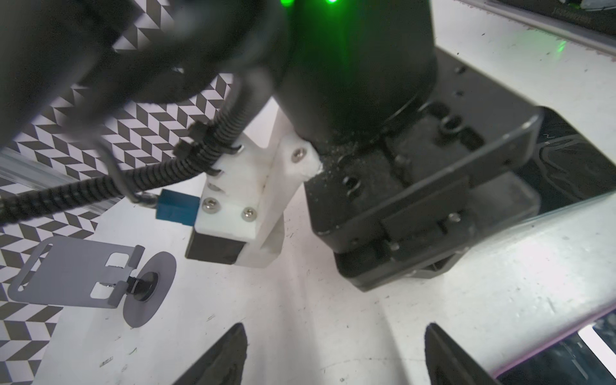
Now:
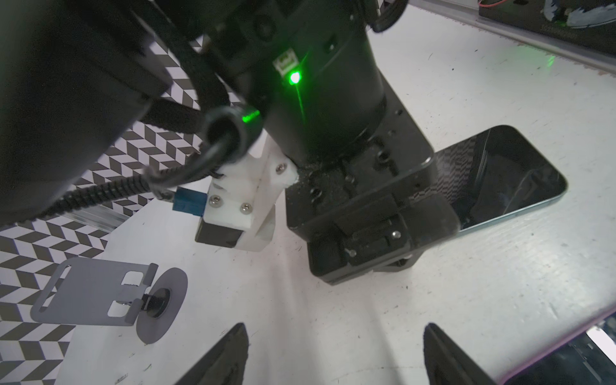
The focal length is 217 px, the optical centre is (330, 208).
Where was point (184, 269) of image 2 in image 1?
[174, 253]
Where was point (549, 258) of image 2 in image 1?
[548, 251]
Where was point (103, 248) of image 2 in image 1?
[93, 230]
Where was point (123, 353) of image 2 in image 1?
[109, 336]
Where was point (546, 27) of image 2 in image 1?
[558, 10]
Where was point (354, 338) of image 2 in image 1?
[342, 328]
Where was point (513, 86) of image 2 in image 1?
[520, 72]
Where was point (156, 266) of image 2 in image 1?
[142, 248]
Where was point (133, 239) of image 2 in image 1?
[123, 222]
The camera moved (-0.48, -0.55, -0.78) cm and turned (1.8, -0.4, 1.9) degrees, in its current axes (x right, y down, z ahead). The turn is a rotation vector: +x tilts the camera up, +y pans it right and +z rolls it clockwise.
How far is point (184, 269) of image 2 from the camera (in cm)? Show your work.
Match in image 1: (174, 253)
Lens distortion: small
Corrected for the turn = (174, 253) rotated by (-1.8, 0.4, -1.9) degrees = (177, 265)
Parallax in x = 177 − 184 = -7 px, too small to triangulate
Depth ≈ 28.5 cm
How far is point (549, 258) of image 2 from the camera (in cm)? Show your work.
Match in image 1: (548, 251)
Lens distortion: small
Corrected for the turn = (548, 251) rotated by (-1.8, 0.4, -1.9) degrees = (554, 251)
Parallax in y = 251 − 258 = -7 px, too small to triangulate
Depth ≈ 12.9 cm
